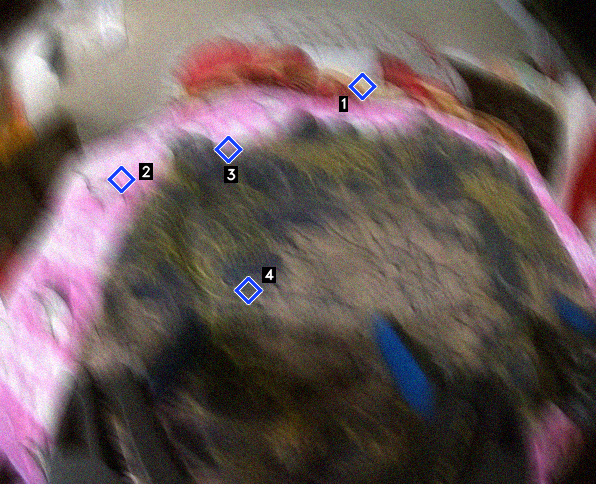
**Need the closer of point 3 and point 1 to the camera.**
Point 3.

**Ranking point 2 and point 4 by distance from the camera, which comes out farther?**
Point 2.

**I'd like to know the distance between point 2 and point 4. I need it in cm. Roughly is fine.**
22 centimetres.

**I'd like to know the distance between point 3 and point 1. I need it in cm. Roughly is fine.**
23 centimetres.

